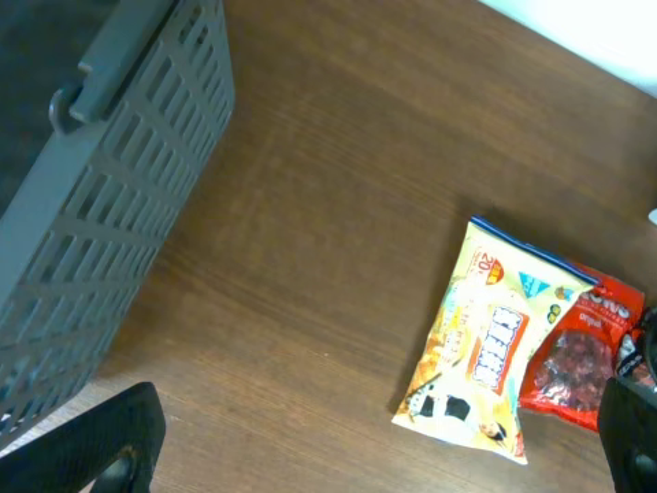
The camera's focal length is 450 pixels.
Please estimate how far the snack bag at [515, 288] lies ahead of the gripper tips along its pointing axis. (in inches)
11.8
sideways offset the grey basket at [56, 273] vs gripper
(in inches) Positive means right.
-7.0
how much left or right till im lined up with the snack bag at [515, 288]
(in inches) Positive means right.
5.0
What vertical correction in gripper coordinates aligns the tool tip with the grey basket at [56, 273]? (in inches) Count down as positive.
1.8
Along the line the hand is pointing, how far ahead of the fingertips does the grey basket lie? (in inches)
5.4
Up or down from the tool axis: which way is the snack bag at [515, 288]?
down
